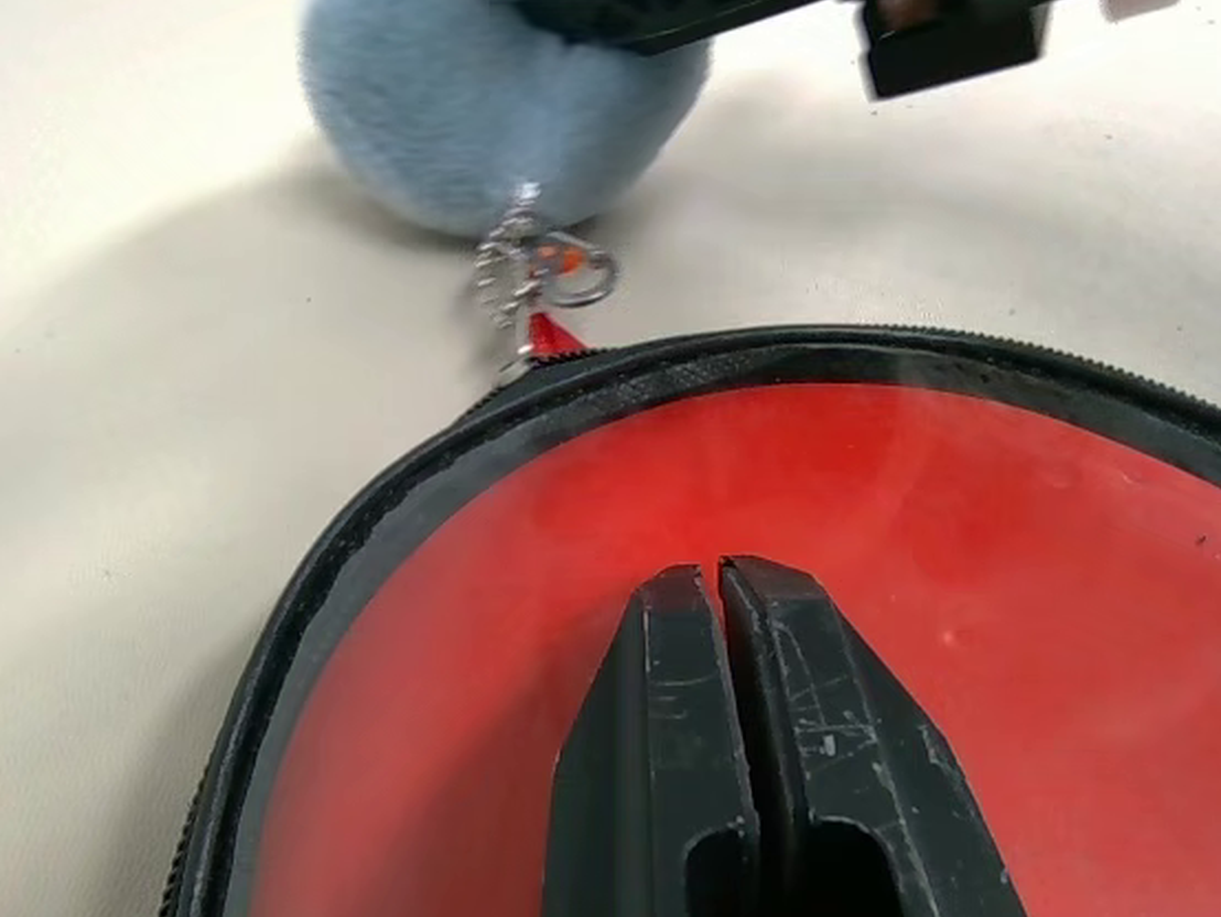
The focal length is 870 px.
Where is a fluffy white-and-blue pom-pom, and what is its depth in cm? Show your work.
Position in the image: (450, 104)
Endpoints: (309, 99), (695, 99)
Span in the image = 695 - 309 = 386 px
Physical span ≈ 7.7 cm
Depth = focal length * physical span / span in the image = 870 * 7.7 / 386 = 17.4 cm
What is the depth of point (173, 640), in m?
0.131
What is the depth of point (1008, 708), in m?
0.104
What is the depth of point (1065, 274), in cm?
19.9
